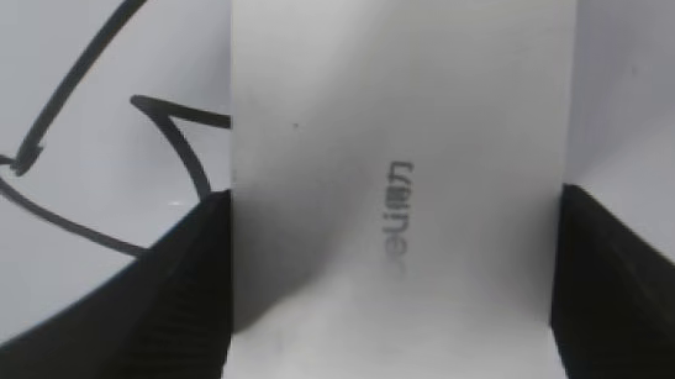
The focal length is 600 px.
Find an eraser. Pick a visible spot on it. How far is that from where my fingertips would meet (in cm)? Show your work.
Where the fingertips would meet: pixel (391, 228), depth ≈ 12.1 cm
Eraser: pixel (402, 110), depth ≈ 10.7 cm
Ahead = object depth - fingertip depth = 10.7 - 12.1 = -1.4 cm
Right of the fingertips ≈ 0.2 cm
Down from the fingertips ≈ -2.4 cm
Distance = sqrt(ahead^2 + right^2 + down^2) = sqrt((-1.4)^2 + 0.2^2 + (-2.4)^2) = 2.8 cm
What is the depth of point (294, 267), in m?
0.11
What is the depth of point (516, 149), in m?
0.11
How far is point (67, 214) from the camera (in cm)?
15.7
